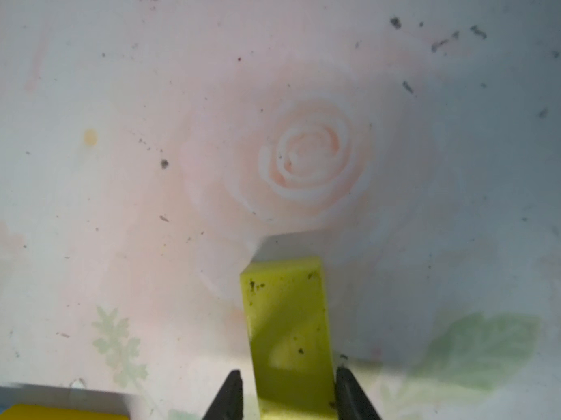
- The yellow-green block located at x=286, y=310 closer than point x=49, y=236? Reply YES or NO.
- YES
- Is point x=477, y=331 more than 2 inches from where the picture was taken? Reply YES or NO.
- YES
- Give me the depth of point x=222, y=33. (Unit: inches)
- I'd say 4.0 inches.
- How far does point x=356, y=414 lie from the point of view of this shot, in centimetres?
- 6.9 centimetres.
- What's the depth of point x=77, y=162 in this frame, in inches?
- About 4.5 inches.
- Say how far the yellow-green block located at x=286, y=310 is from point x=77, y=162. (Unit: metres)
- Somewhere around 0.102 metres.
